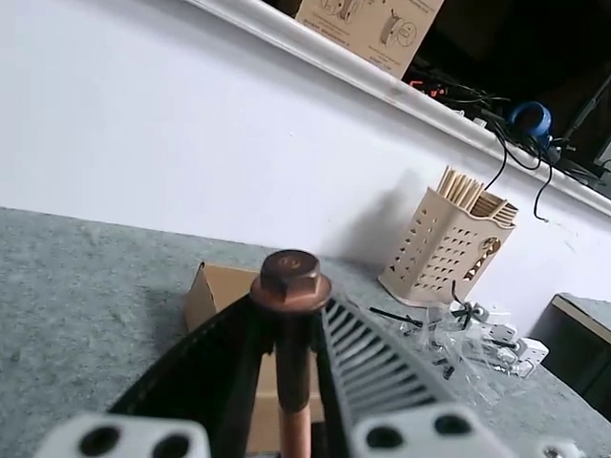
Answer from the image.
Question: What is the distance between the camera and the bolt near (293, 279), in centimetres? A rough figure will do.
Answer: 10 centimetres.

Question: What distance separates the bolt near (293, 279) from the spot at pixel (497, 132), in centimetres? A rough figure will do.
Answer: I'd say 78 centimetres.

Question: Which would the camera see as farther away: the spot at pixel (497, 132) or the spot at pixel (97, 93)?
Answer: Farther: the spot at pixel (497, 132)

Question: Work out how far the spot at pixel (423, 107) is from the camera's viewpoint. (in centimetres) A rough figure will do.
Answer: 60 centimetres, roughly.

